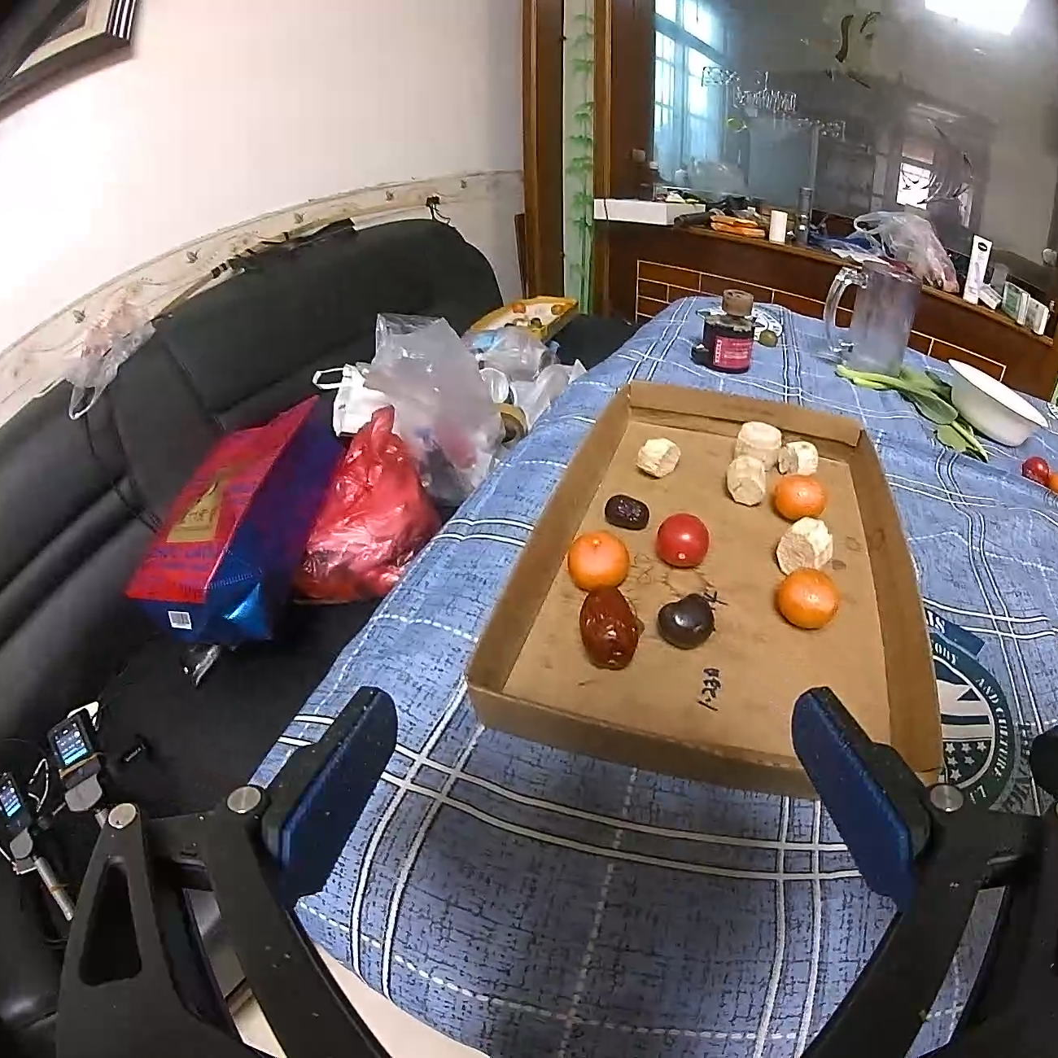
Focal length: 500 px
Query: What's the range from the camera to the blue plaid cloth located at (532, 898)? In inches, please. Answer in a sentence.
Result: The blue plaid cloth located at (532, 898) has a depth from the camera of 5.8 inches.
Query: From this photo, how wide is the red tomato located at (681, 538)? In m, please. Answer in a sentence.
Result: For the red tomato located at (681, 538), the width is 0.029 meters.
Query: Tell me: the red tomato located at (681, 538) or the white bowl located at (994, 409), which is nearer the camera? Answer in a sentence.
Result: The red tomato located at (681, 538) and the white bowl located at (994, 409) differ in depth, and the closer of them is the red tomato.
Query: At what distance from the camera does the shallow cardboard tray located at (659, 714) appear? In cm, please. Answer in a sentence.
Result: The shallow cardboard tray located at (659, 714) lies at roughly 21.8 centimeters from the camera.
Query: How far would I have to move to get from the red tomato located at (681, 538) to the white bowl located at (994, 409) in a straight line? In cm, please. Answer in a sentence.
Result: The Euclidean distance from the red tomato located at (681, 538) to the white bowl located at (994, 409) measures 44.5 centimeters.
